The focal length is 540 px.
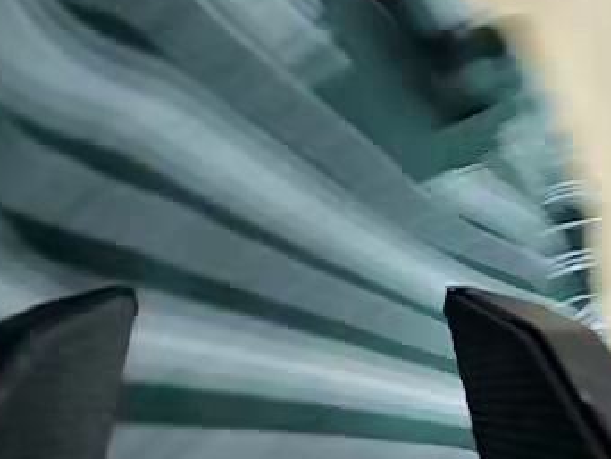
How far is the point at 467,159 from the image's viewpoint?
0.22 meters

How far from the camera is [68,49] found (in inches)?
4.48

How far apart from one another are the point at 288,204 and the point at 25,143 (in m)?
0.07

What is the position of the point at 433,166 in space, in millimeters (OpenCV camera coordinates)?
(45, -22, 202)

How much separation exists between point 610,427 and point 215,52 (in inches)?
4.45

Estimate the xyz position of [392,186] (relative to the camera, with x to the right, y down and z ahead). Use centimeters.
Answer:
(2.8, -1.4, 18.3)

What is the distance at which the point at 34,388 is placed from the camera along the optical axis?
6.0 centimetres

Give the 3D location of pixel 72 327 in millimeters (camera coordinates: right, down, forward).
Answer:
(-31, 13, 69)

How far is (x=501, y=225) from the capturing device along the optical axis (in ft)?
0.79

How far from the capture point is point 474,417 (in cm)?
9.0

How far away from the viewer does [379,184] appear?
178 mm

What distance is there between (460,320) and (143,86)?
8.4 cm

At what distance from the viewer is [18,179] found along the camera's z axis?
10.5 centimetres

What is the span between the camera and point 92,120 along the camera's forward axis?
115 mm

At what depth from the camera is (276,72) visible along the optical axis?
0.15 m

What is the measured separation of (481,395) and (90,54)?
0.10 metres
